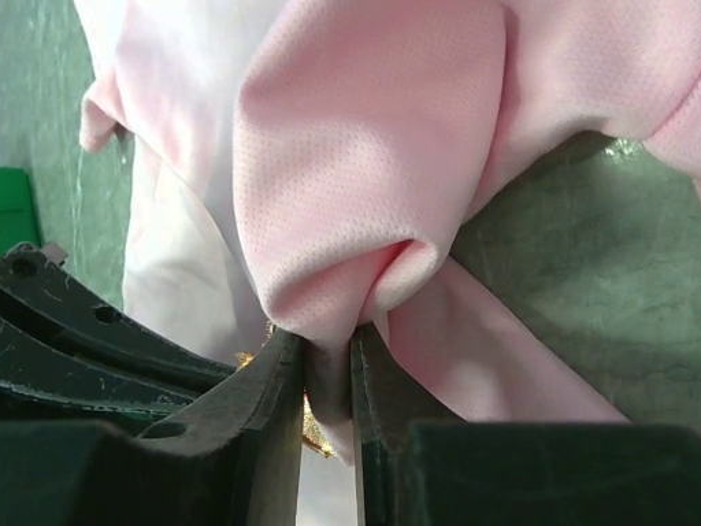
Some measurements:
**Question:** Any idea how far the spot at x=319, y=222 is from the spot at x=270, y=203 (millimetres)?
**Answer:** 13 millimetres

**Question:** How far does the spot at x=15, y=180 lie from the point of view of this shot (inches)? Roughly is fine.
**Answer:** 23 inches

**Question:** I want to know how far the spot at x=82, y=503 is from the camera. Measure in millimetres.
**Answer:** 33 millimetres

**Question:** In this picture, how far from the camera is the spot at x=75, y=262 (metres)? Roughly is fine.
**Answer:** 0.49 metres

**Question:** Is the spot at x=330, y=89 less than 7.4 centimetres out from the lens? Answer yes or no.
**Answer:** no

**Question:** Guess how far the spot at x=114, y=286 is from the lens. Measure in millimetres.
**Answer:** 411 millimetres

